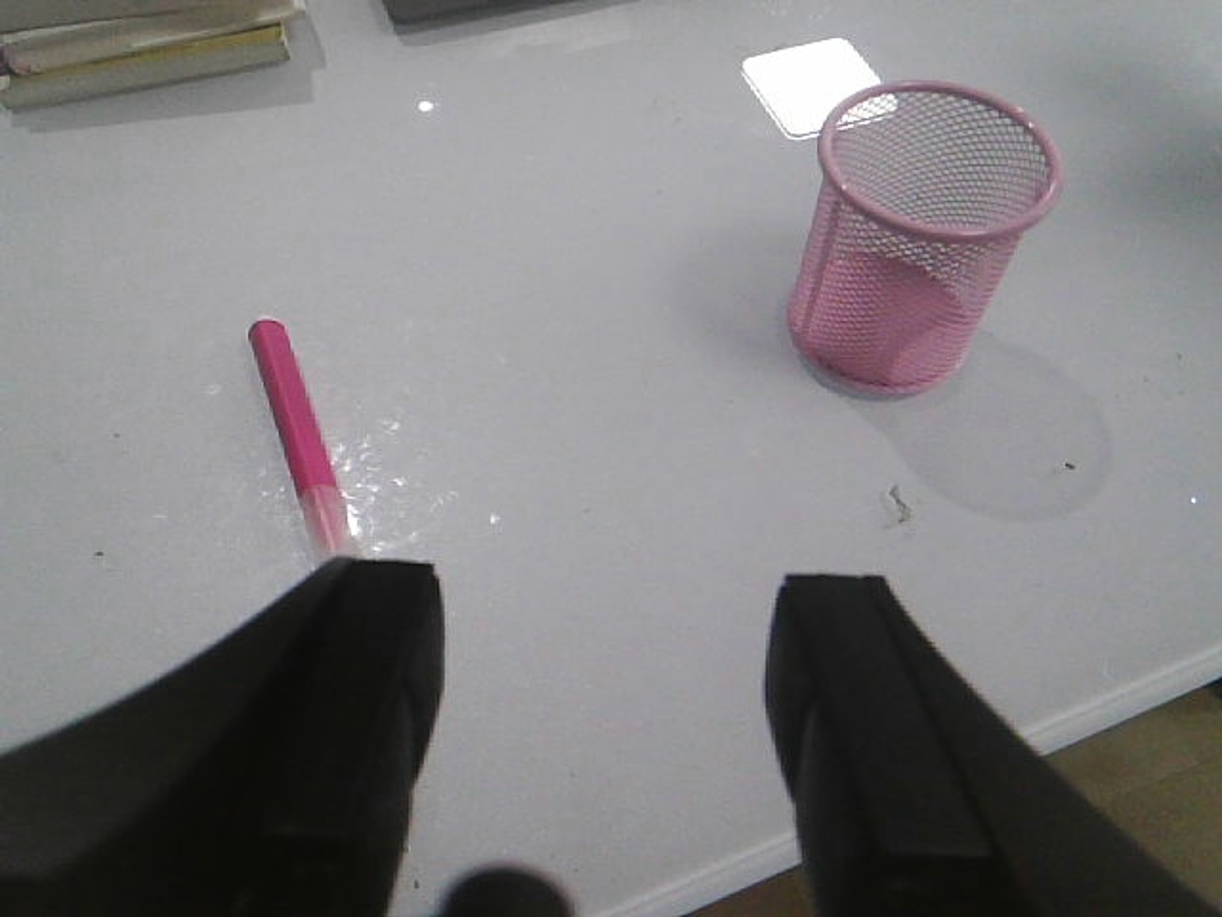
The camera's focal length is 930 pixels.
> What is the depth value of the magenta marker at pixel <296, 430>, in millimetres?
375 mm or so.
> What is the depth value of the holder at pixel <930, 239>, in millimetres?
330 mm or so.
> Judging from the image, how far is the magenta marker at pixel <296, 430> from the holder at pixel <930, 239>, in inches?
About 9.9 in apart.
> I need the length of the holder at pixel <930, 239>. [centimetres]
My estimate is 12.4 cm.
